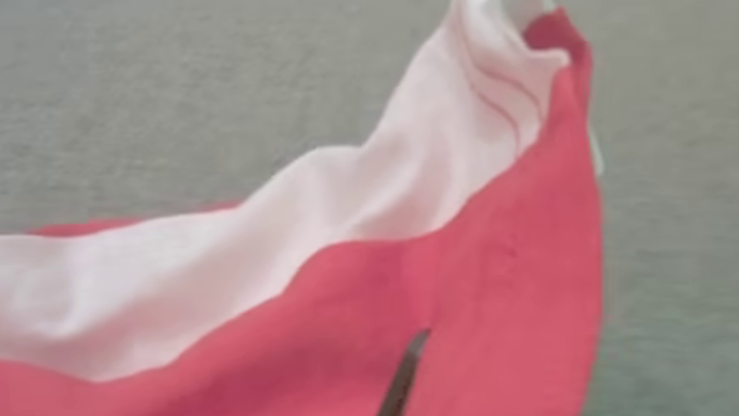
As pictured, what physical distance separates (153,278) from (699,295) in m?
0.12

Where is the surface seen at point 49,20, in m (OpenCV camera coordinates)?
(-0.100, -0.058, 0.242)

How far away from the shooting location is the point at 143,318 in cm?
14.6

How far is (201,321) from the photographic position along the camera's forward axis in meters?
0.14

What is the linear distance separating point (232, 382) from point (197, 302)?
0.88 inches

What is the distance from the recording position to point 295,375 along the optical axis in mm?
130

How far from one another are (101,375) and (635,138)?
14.7 cm

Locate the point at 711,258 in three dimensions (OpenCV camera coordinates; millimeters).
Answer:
(85, 12, 166)

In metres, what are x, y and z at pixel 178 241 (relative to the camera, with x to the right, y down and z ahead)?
(-0.039, 0.007, 0.152)

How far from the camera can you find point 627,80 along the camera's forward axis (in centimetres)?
21.0

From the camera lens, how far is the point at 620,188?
0.18 metres

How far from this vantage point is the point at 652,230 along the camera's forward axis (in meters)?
0.17

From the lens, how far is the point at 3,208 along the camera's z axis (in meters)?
0.19

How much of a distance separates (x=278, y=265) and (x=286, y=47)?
103 millimetres

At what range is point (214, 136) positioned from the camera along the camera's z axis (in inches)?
7.93

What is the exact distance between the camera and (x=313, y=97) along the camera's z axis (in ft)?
0.69

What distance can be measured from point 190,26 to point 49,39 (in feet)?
0.14
